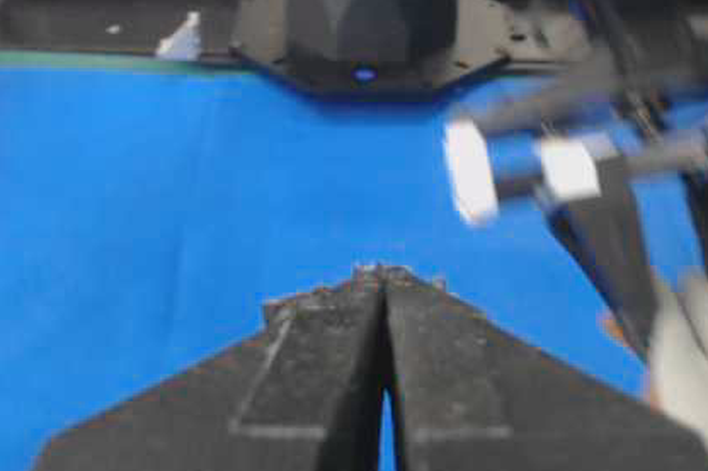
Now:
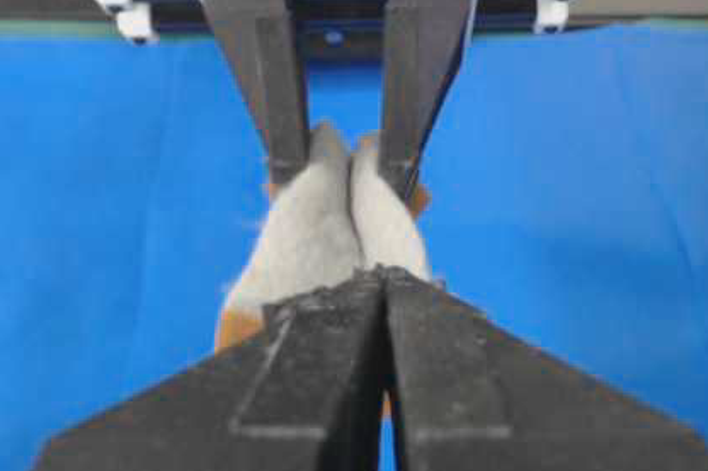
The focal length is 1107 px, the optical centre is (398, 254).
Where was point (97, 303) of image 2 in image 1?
[136, 314]
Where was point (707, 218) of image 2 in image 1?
out of view
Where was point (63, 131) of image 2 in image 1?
[105, 155]
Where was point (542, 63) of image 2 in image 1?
hidden
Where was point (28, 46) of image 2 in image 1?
[72, 77]
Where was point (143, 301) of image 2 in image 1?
[180, 313]
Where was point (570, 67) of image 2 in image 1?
hidden
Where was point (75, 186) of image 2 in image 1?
[116, 205]
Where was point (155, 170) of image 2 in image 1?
[193, 193]
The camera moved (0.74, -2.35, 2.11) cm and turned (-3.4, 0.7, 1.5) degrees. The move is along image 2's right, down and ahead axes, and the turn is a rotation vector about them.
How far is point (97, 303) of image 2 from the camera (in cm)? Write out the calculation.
In image 1: (136, 314)
Lens distortion: small
Corrected for the turn = (136, 314) rotated by (3.4, -0.7, -1.5) degrees = (123, 255)
Shift in y = 255 − 303 = -48 px
Pixels from centre = 255 − 254 = 1 px
Depth = (focal length × move down − pixels from centre × move ahead) ÷ shift = (1107 × (-2.35) − 1 × 2.11) ÷ (-48) = (-2601.45 − 2.11) ÷ (-48) = -2603.56 ÷ (-48) = 54.2 cm
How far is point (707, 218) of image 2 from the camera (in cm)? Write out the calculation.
In image 1: out of view, so can't triangulate
Depth ≈ 61.1 cm
